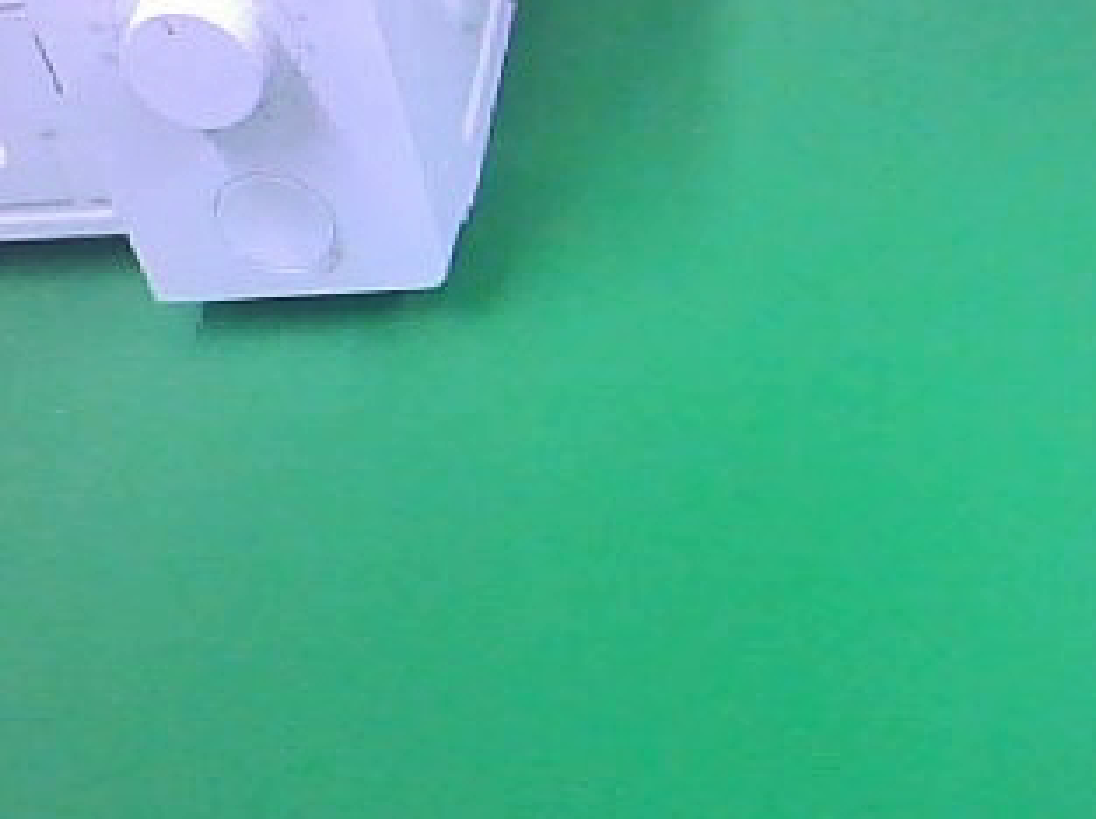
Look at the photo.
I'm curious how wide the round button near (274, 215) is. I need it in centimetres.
3.4 centimetres
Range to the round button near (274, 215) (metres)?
0.511 metres
